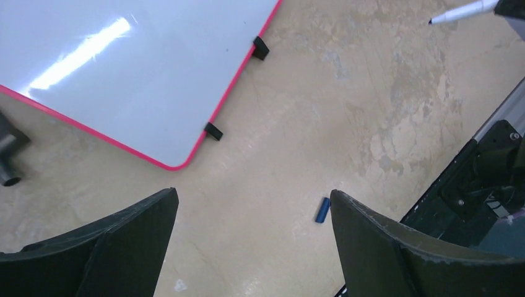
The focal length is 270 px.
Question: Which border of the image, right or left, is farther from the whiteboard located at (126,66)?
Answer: right

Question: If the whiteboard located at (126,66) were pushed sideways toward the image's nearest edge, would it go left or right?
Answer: left

